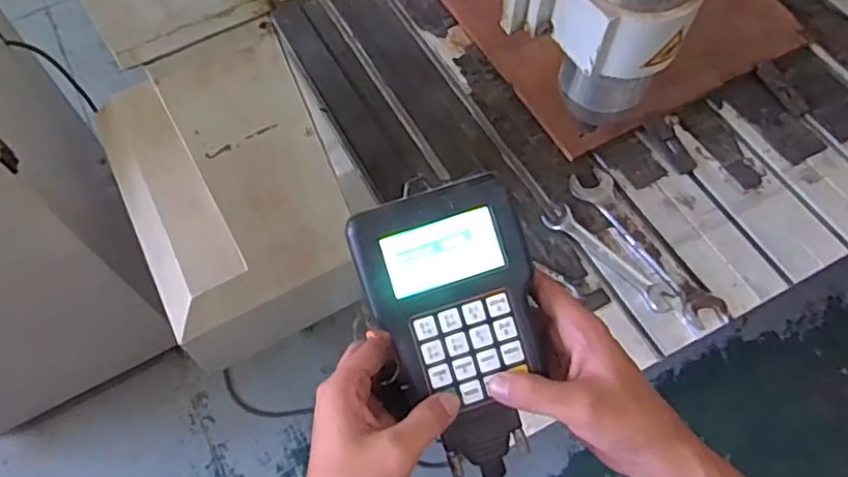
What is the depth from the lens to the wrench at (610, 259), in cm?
83.9
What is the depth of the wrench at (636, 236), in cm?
84.2
